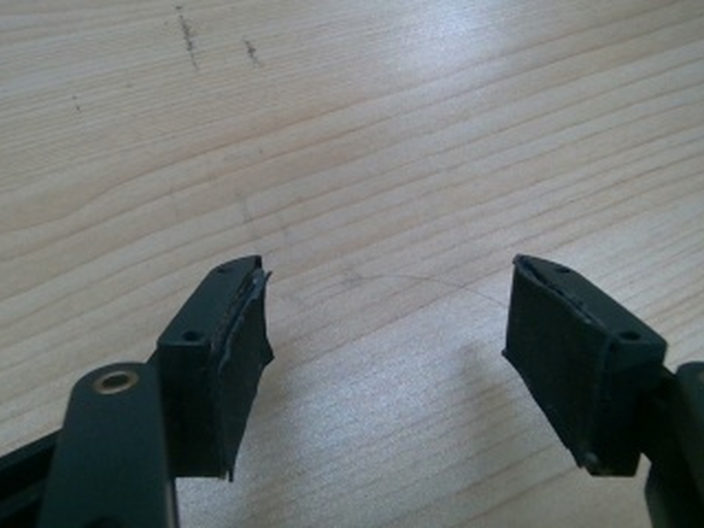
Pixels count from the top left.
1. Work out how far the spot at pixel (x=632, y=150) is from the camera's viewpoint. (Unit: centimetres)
15.3 centimeters
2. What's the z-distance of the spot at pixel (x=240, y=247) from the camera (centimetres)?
13.6 centimeters
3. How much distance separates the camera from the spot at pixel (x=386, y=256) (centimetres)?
13.4 centimeters
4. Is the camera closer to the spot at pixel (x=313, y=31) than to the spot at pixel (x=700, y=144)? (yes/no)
no
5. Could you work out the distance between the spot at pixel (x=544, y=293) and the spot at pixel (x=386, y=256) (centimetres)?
5.5 centimeters
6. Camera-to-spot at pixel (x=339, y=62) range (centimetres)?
17.3 centimeters
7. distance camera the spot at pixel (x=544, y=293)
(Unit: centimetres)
8.5 centimeters
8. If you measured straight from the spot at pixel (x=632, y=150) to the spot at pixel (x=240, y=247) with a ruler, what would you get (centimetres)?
12.6 centimeters
